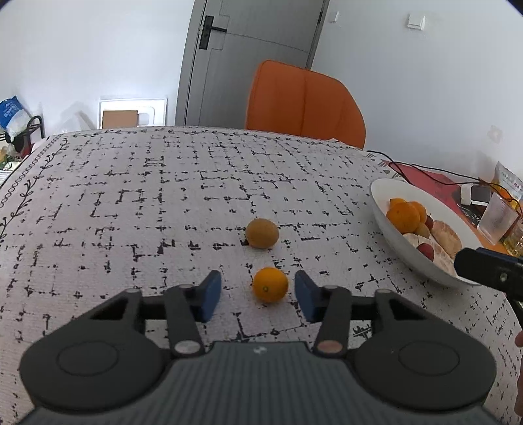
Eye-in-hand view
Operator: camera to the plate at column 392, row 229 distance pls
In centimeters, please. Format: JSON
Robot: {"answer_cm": 21.6}
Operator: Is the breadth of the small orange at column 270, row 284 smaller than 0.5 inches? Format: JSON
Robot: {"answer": false}
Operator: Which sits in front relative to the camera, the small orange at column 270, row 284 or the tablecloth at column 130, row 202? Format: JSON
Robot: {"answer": "small orange"}
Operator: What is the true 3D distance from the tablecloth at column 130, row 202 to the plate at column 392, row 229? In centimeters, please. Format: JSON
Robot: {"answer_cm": 25.7}
